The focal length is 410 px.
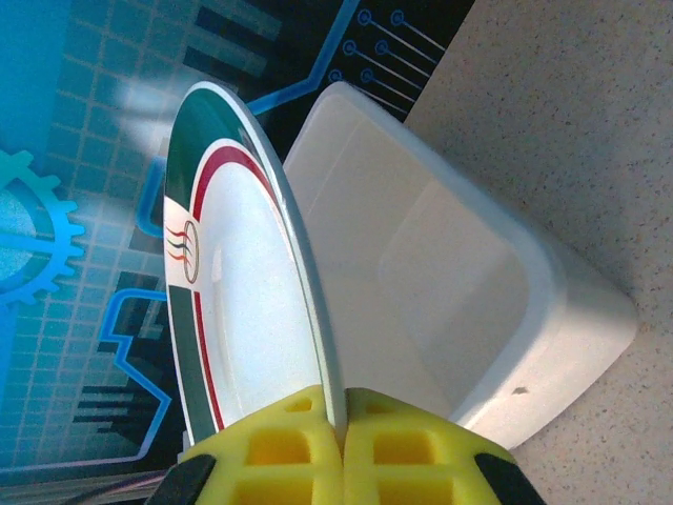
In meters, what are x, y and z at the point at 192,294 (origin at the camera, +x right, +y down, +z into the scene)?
(-0.076, 0.019, 0.214)

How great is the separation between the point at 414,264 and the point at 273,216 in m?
0.355

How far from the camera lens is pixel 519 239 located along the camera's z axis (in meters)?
0.207

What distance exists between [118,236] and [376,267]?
0.349 metres

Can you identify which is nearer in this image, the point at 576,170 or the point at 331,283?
the point at 576,170

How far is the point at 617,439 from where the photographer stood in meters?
0.305

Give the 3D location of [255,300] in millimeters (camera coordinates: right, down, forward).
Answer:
(-34, 18, 169)

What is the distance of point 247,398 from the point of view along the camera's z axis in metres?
0.187

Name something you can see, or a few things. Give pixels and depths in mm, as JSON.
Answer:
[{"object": "bin", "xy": [421, 274], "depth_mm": 465}]

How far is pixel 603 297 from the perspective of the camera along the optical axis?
25.7cm

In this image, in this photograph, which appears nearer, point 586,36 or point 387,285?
point 586,36

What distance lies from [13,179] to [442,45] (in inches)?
21.41

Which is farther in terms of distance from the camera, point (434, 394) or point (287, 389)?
point (434, 394)

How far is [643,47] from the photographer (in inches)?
13.35

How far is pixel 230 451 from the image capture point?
2.52 inches

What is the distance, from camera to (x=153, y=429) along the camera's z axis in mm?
838

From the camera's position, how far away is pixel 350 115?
0.388m

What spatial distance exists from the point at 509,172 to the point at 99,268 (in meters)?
0.542
